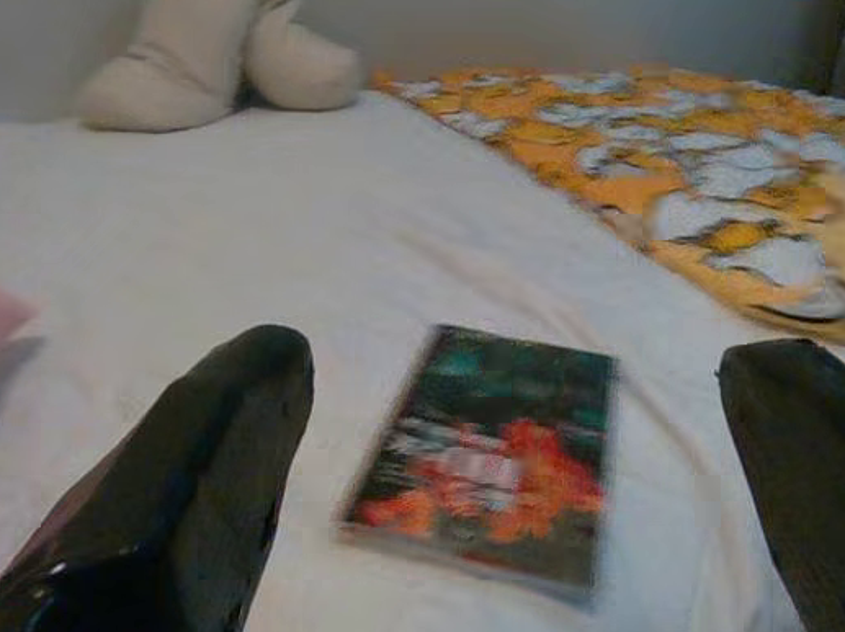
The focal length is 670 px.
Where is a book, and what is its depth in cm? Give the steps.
Pixel: (494, 456)
Edges: (392, 411), (606, 484)
Size in the image = √((606 − 392)² + (484 − 411)²) = 226 px
Real size ≈ 14.3 cm
Depth = focal length × real size / size in the image = 670 × 14.3 / 226 = 42.4 cm
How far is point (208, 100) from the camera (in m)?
1.098
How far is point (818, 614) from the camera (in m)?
0.078
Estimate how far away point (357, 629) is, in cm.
31.2
